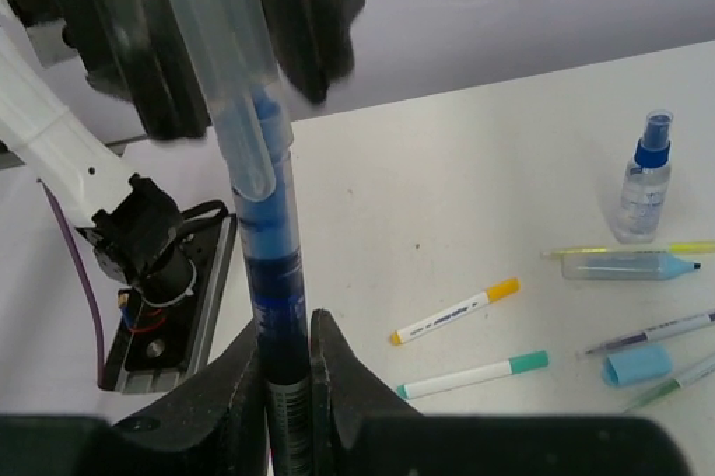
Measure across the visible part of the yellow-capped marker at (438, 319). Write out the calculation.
Physical span ≈ 12.3 cm
Edges: (392, 341), (518, 282)
Span in pixels = √((518 − 392)² + (341 − 282)²) = 139 px
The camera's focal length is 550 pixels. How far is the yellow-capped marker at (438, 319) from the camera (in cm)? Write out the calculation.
Distance = focal length × physical span / span in pixels = 550 × 12.3 / 139 = 48.7 cm
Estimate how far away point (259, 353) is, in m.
0.11
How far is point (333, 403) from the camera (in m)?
0.08
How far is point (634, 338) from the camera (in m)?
0.43
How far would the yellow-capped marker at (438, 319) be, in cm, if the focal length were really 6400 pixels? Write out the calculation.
Distance = focal length × physical span / span in pixels = 6400 × 12.3 / 139 = 566.3 cm
